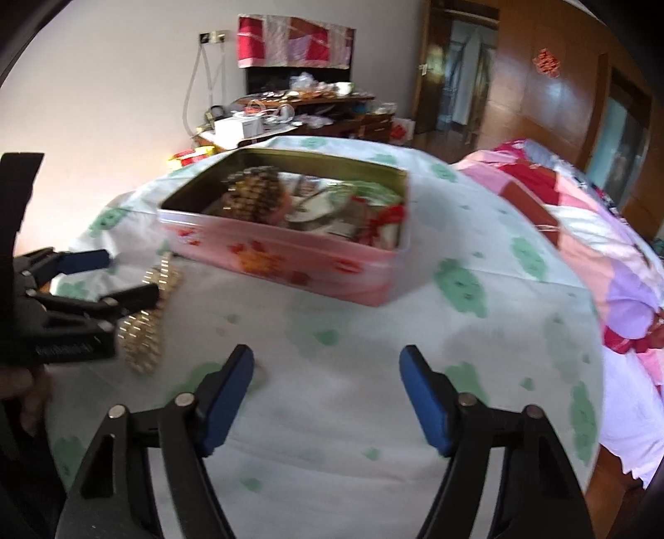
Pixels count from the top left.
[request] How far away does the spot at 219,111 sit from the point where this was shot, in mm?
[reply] About 1155 millimetres
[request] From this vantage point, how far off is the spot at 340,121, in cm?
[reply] About 140.7 centimetres
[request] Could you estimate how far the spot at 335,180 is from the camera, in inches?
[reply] About 10.6 inches
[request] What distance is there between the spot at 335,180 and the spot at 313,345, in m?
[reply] About 0.193 metres
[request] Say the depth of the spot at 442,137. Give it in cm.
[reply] About 295.0 centimetres
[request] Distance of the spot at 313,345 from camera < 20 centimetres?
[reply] Yes
